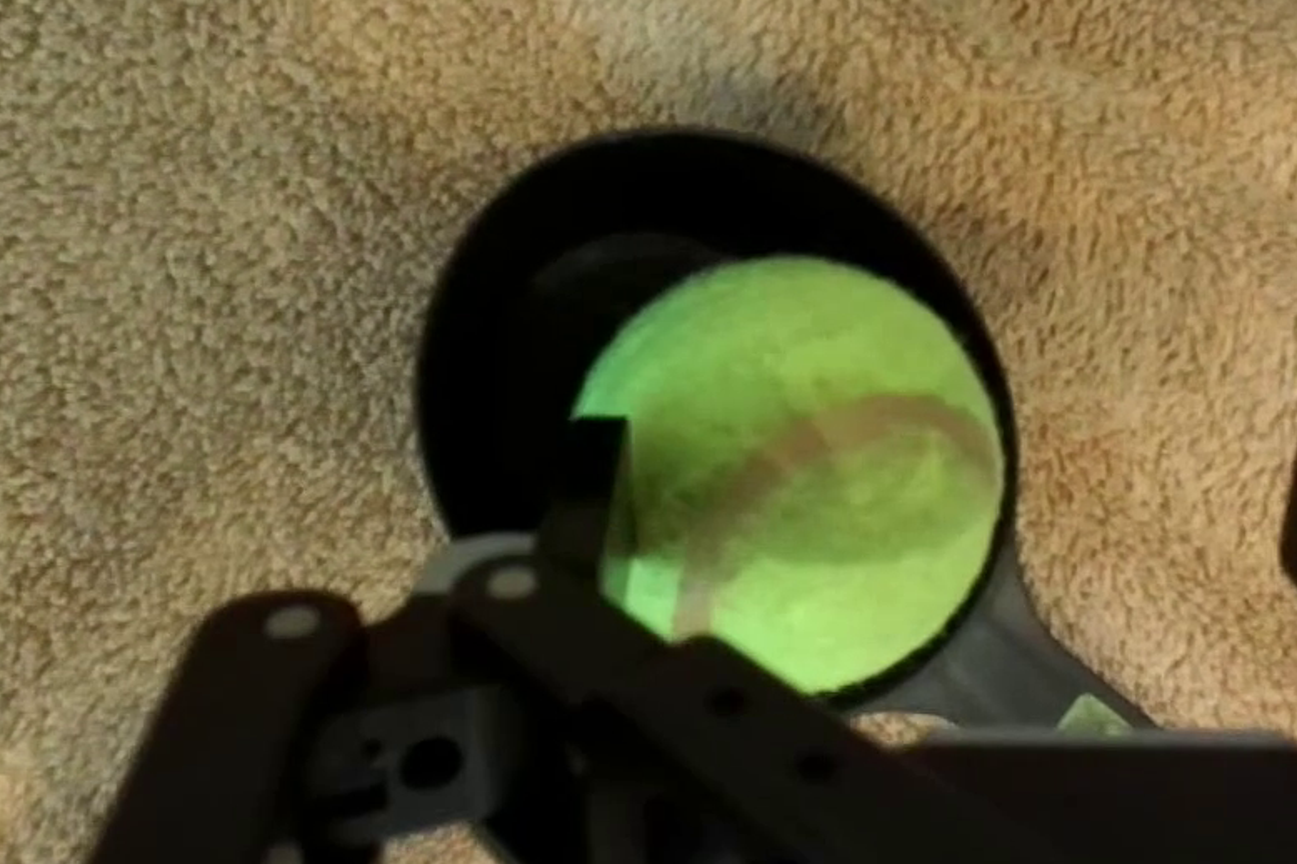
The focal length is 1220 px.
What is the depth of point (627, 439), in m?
0.158
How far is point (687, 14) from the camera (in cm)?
20.9
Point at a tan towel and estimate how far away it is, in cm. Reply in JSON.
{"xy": [142, 4], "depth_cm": 19.4}
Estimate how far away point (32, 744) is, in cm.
19.2
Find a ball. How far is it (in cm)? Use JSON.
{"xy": [787, 379], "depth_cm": 16.0}
